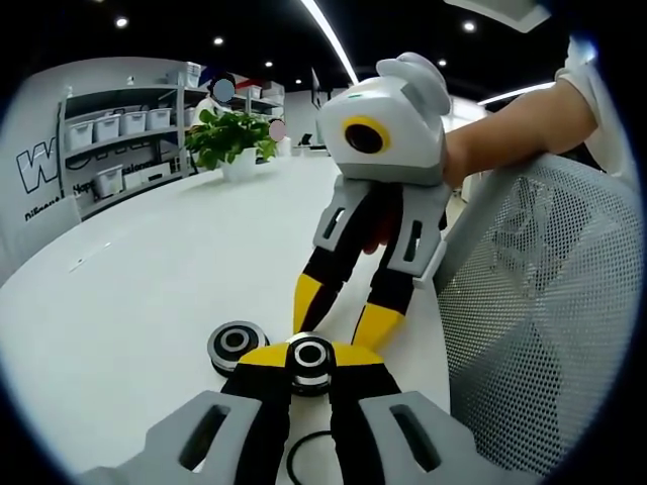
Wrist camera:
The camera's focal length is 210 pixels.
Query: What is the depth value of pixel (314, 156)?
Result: 187.4 cm
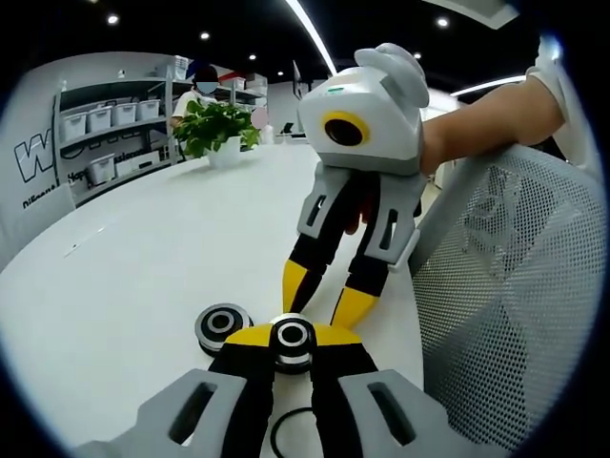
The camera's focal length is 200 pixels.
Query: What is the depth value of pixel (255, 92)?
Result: 353.0 cm
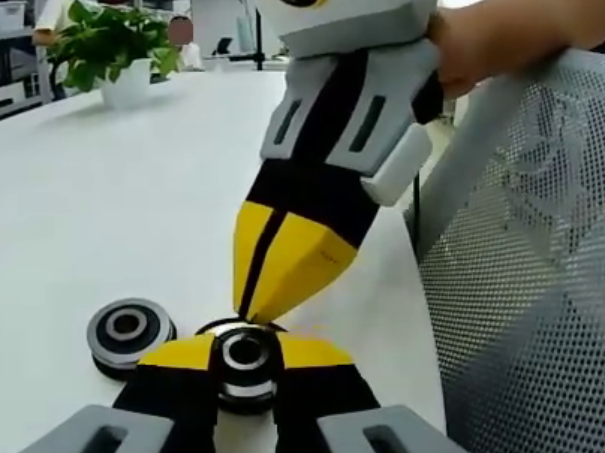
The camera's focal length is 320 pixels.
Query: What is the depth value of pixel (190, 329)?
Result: 15.1 cm
